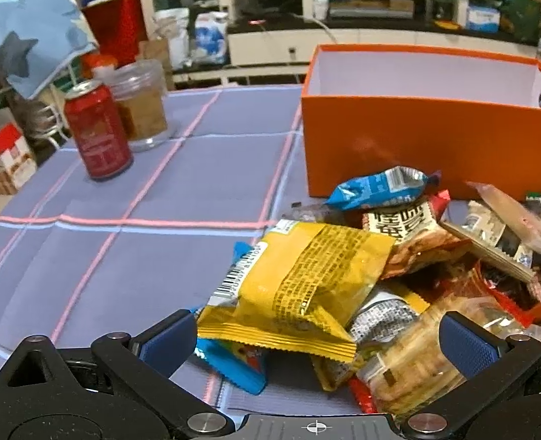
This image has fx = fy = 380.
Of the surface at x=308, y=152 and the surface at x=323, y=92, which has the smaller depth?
surface at x=308, y=152
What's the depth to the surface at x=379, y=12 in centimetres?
138.8
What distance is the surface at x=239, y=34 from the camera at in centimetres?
150.8
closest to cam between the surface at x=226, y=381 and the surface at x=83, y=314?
surface at x=226, y=381
